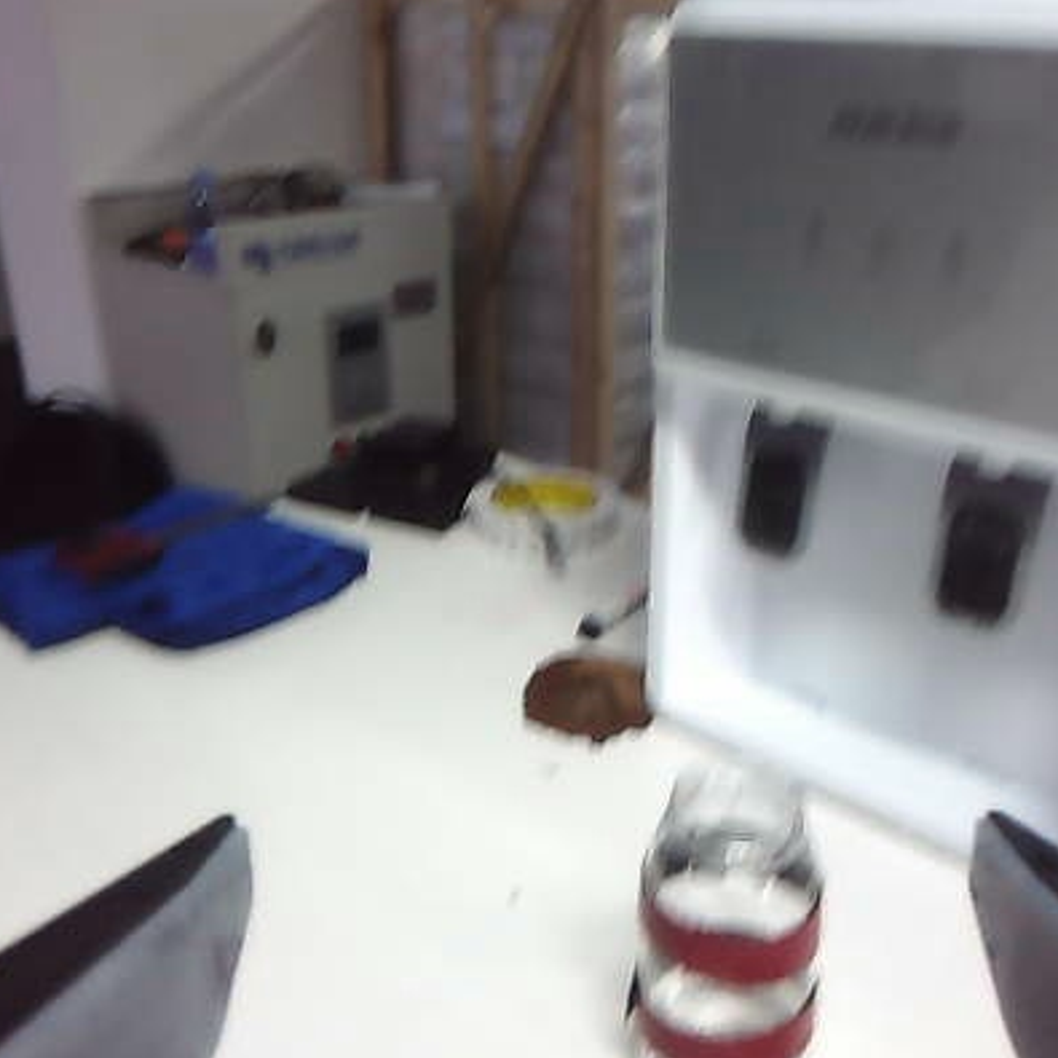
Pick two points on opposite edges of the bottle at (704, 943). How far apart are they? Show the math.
Real span ≈ 5.9 cm
Endpoints: (643, 937), (816, 956)
Apparent span = √((816 − 643)² + (956 − 937)²) = 174 px
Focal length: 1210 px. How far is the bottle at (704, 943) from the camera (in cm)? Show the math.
Distance from the camera = focal length × real span ÷ apparent span = 1210 × 5.9 ÷ 174 = 41.0 cm
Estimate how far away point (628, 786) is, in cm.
63.0
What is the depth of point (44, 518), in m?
2.411
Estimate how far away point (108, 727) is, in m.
0.684
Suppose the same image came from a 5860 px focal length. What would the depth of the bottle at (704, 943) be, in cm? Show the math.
Distance from the camera = focal length × real span ÷ apparent span = 5860 × 5.9 ÷ 174 = 198.7 cm
